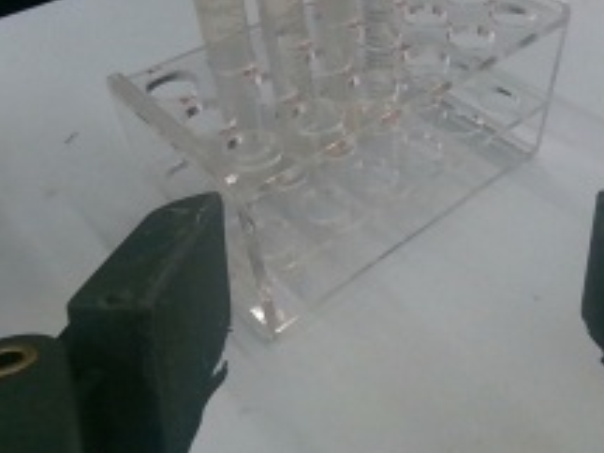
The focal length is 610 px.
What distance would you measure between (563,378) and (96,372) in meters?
0.170

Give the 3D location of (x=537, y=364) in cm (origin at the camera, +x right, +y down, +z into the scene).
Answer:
(8.1, 4.7, 20.2)

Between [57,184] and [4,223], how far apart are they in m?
0.029

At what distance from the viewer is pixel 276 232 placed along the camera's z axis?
20.7 cm

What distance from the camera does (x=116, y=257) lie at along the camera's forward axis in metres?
0.084

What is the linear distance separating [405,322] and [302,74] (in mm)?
95

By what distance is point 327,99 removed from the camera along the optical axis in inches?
8.04

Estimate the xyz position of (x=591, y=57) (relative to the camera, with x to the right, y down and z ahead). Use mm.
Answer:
(164, -95, 332)

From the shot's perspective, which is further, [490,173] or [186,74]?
[490,173]

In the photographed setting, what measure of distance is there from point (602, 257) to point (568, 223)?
0.547 feet

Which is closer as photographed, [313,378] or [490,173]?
[313,378]

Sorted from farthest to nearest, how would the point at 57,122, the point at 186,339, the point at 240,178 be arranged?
the point at 57,122 > the point at 240,178 > the point at 186,339

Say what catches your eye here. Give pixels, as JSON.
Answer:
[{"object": "clear plastic rack", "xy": [389, 170]}]

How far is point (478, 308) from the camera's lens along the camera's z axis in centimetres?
22.0

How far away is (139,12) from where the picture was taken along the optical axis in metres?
0.408

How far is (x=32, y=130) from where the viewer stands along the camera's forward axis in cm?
32.4

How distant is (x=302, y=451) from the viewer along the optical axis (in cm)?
19.0

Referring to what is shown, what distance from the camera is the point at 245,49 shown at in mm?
218
